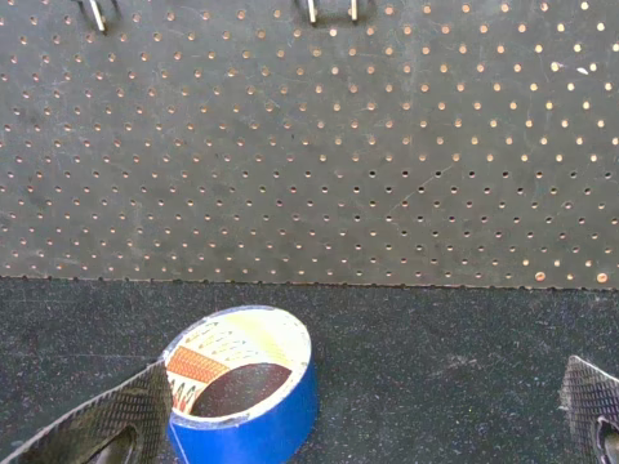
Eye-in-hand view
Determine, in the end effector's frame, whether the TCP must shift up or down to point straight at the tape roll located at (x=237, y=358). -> Down.
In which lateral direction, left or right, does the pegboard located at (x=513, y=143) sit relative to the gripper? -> Right.
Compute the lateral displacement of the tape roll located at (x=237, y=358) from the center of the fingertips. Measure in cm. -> 9.3 cm left.
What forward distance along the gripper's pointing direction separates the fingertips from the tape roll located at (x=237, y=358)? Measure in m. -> 0.145 m.
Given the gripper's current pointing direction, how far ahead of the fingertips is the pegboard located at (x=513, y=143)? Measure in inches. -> 9.2 in.
